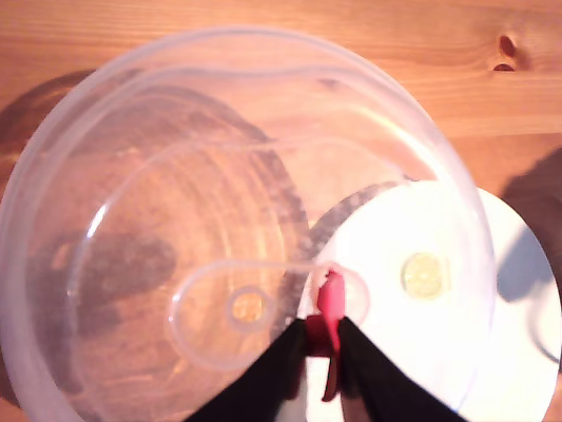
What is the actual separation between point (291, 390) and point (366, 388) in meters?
0.017

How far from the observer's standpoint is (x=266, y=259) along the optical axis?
0.895 ft

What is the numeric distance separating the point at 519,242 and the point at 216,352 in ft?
0.715

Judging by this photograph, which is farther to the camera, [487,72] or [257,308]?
[487,72]

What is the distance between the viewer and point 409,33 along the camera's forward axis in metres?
0.323

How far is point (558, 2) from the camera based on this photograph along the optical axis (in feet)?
1.217

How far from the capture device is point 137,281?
250 millimetres

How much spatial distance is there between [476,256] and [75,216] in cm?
24.4

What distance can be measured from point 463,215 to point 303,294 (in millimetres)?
124

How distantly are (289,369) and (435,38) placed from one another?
0.971 feet

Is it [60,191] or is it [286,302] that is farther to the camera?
[286,302]

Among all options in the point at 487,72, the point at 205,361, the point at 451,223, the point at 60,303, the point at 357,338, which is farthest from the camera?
the point at 487,72

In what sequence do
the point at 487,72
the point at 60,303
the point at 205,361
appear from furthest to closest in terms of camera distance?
the point at 487,72 → the point at 205,361 → the point at 60,303

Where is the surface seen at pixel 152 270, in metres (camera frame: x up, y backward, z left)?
(-0.031, -0.253, 0.067)

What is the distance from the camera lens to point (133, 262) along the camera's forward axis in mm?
250

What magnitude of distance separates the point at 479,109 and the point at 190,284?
0.235 meters

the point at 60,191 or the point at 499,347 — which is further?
the point at 499,347

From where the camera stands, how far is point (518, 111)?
0.350 metres

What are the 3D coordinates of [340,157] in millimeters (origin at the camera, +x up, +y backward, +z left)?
(33, -295, -37)

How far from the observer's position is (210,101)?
271 mm

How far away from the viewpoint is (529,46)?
35.8 centimetres

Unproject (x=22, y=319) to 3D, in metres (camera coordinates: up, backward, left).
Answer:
(-0.051, -0.229, 0.120)

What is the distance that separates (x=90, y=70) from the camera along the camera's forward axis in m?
0.257
